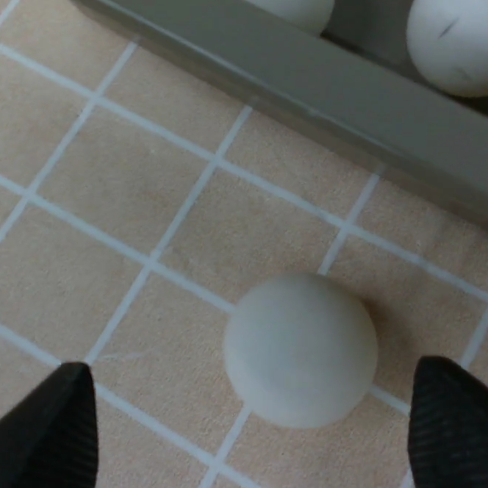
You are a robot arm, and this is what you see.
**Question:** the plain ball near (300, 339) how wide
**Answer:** About 38 mm

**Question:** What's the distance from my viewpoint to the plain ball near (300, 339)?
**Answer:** About 160 mm

